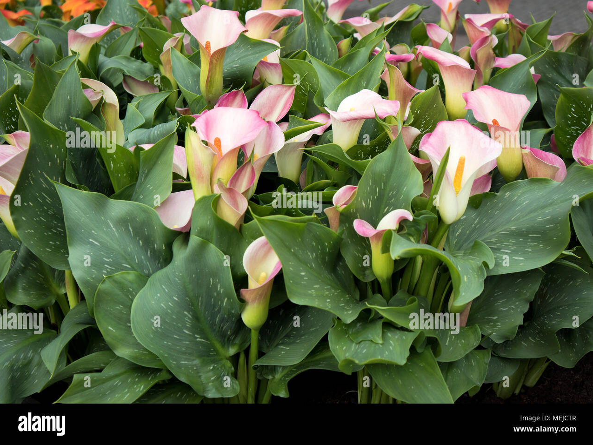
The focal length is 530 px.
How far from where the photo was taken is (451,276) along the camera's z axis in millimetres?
635

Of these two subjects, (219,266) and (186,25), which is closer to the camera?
(219,266)

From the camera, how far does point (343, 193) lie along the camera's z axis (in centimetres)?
70

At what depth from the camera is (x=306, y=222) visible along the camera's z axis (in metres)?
0.62

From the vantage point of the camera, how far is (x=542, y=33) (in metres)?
1.29

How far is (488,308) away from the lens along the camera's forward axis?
781mm

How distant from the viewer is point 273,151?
73 cm

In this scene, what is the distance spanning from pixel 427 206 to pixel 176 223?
0.34 m

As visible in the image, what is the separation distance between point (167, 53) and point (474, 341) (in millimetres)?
803

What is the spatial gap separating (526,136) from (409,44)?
0.56 meters

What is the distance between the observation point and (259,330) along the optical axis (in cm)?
75

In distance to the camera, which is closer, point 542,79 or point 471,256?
point 471,256

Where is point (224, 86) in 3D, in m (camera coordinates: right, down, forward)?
(-0.15, -0.27, 1.07)

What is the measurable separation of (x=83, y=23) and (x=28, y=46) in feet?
0.67

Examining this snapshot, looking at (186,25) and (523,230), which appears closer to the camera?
(523,230)

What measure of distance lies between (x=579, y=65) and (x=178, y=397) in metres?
1.04

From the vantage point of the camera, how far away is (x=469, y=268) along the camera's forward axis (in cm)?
62

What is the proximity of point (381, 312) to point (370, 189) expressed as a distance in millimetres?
158

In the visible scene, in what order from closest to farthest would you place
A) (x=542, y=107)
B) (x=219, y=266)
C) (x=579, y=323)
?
1. (x=219, y=266)
2. (x=579, y=323)
3. (x=542, y=107)

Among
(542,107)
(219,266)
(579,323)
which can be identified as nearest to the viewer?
(219,266)

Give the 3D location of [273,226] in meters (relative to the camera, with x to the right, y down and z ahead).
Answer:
(-0.03, 0.00, 0.61)

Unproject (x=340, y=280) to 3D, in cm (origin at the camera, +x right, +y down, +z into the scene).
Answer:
(6, 8, 70)

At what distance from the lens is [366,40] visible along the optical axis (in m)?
1.13
